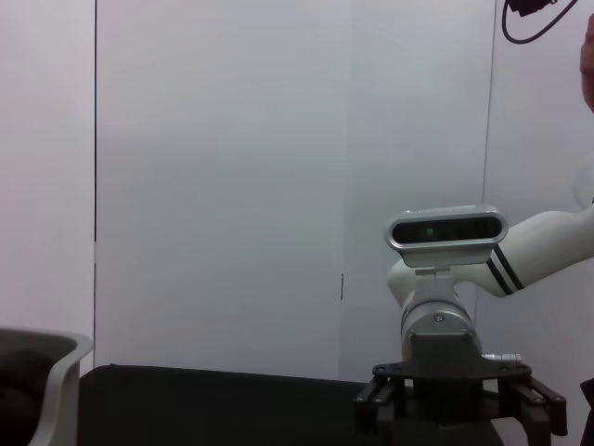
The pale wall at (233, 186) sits 84.0 centimetres from the camera.
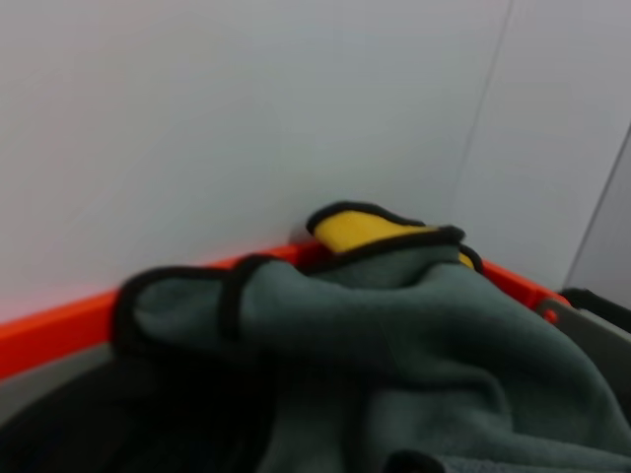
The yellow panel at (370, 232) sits 34.6 centimetres from the camera.
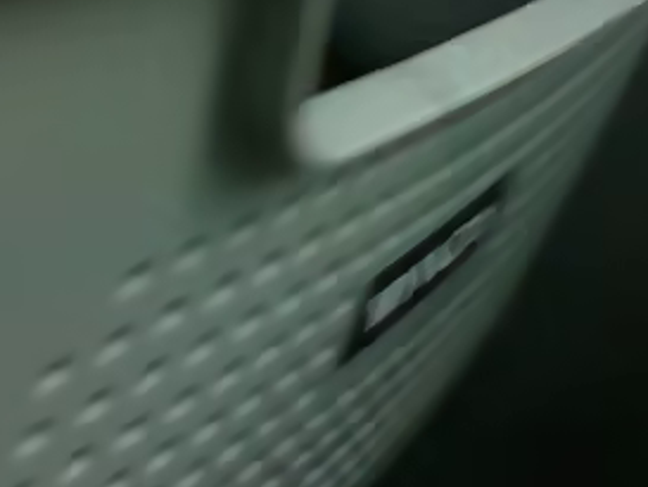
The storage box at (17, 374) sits 16.7 centimetres from the camera.
